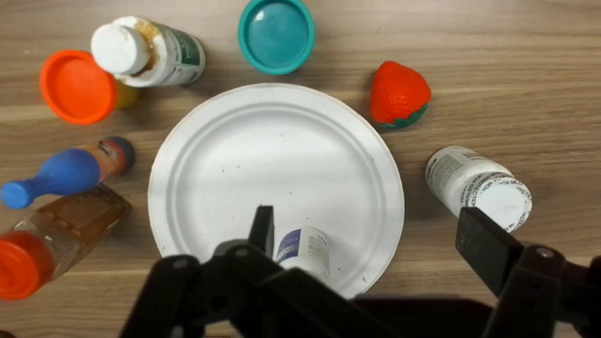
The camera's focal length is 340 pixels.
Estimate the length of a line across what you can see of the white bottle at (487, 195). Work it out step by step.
Actual size ≈ 8.6 cm
Edges: (426, 165), (528, 215)
Size in the image = √((528 - 426)² + (215 - 165)²) = 114 px
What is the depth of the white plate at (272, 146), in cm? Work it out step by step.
Actual size ≈ 21.1 cm
Edges: (157, 154), (404, 209)
Size in the image = √((404 - 157)² + (209 - 154)²) = 253 px
Depth = focal length × actual size / size in the image = 340 × 21.1 / 253 = 28.4 cm
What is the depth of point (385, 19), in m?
0.269
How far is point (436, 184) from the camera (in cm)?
26.8
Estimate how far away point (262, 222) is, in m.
0.137
